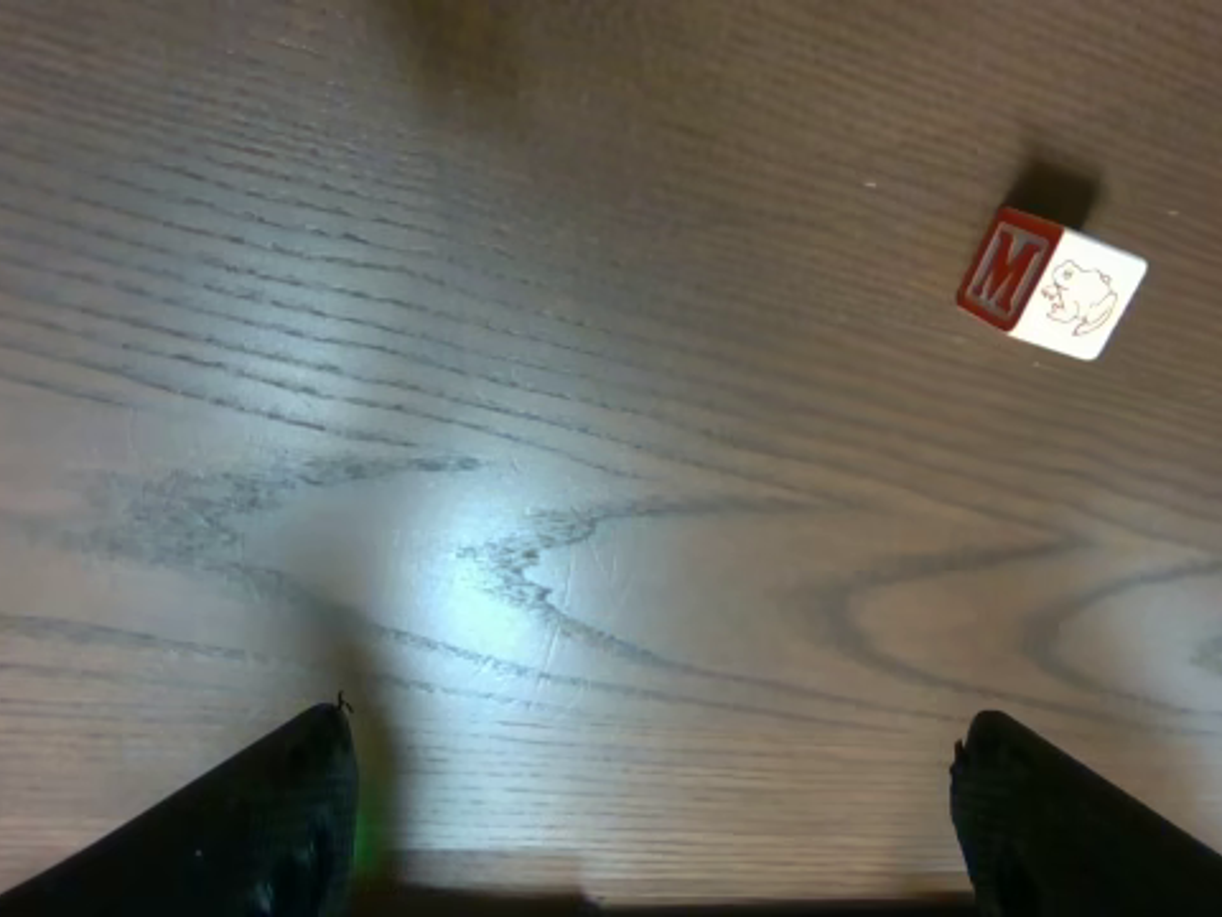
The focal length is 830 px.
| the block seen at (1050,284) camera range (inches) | 8.4 |
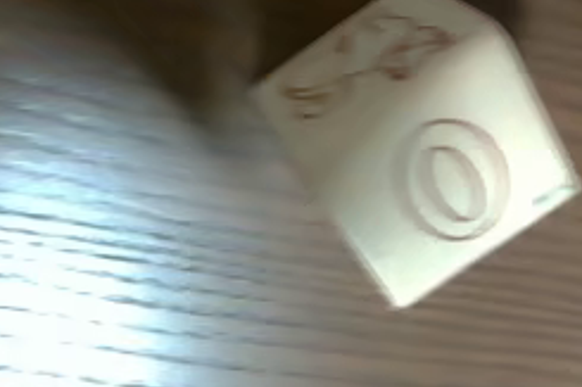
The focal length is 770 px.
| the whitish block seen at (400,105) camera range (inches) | 3.7 |
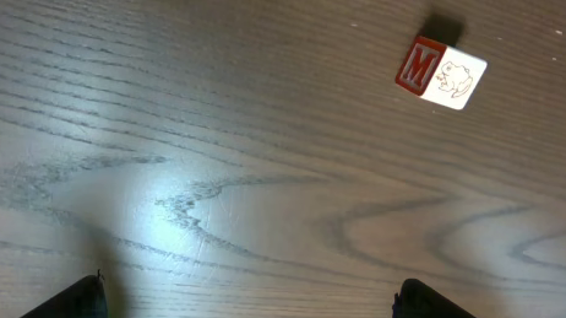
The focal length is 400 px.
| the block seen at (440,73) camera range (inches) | 8.4 |
